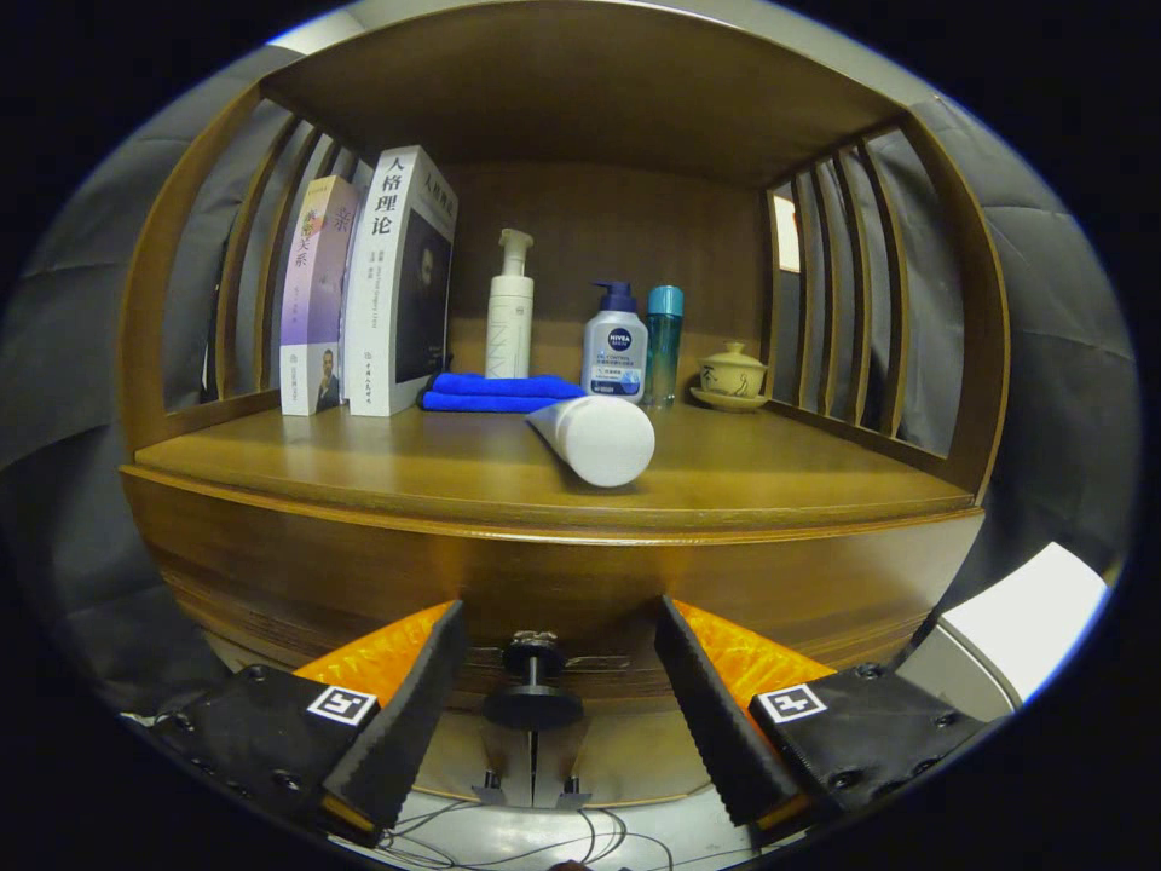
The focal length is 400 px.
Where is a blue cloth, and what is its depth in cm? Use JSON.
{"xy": [465, 391], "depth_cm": 30.9}
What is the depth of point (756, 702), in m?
0.064
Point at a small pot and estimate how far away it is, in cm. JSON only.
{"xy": [733, 370], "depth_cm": 37.7}
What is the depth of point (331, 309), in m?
0.264
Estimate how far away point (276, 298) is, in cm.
25.2
